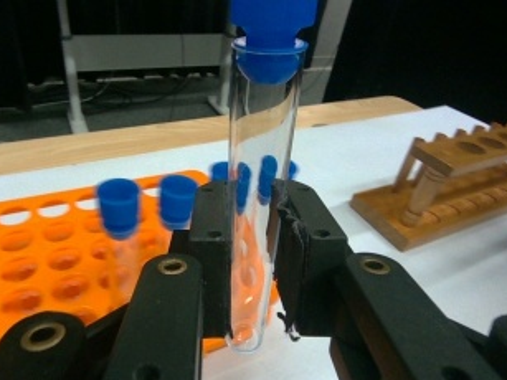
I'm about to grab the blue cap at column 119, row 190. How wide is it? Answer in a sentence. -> The true width of the blue cap at column 119, row 190 is 0.5 in.
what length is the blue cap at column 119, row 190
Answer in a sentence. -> Measured end to end, the blue cap at column 119, row 190 is approximately 0.9 in.
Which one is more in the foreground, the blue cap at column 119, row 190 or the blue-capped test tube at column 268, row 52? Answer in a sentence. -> In the depth comparison of the blue cap at column 119, row 190 and the blue-capped test tube at column 268, row 52, the closer one is the blue-capped test tube.
